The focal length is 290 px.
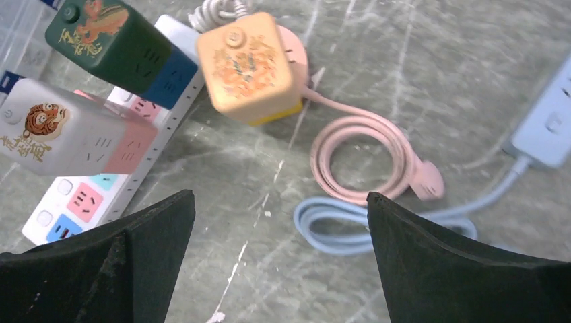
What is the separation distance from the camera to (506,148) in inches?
11.44

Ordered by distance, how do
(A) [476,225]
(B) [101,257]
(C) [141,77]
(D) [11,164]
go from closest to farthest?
(B) [101,257] < (C) [141,77] < (A) [476,225] < (D) [11,164]

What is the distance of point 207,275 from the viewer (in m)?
0.33

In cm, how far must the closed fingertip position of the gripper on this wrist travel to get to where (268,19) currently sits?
11.7

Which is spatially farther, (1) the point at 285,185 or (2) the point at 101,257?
(1) the point at 285,185

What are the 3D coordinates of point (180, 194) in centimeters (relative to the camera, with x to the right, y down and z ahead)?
(-5.1, 1.6, 13.5)

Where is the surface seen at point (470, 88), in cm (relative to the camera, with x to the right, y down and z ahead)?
(19.1, -7.6, 30.9)

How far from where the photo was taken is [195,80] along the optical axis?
32.7 centimetres

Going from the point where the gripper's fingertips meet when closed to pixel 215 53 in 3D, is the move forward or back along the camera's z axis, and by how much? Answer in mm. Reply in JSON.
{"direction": "forward", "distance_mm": 41}

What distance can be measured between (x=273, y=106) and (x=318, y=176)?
126 mm

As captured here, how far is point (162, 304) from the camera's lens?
0.11m

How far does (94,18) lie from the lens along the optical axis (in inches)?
8.13

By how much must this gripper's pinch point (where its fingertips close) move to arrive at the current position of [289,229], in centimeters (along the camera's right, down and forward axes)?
(0.4, 5.7, 17.1)

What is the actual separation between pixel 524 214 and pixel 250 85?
298mm

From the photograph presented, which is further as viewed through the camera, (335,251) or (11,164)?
(11,164)

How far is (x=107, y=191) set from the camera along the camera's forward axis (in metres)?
0.32

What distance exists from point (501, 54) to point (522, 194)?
14.8 centimetres

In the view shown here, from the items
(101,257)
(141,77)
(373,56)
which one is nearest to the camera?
(101,257)

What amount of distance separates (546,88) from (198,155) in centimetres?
38.0

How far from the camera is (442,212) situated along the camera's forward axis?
301 mm

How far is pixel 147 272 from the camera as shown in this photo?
102 millimetres

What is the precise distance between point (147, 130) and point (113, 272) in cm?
24.6

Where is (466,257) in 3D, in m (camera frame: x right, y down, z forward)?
(0.040, 0.022, 0.066)

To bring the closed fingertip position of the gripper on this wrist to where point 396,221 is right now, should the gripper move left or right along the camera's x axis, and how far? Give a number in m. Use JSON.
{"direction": "right", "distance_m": 0.044}

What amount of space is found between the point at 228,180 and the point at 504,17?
0.35 metres

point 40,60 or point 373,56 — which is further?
point 40,60

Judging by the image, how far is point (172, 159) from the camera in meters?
0.35
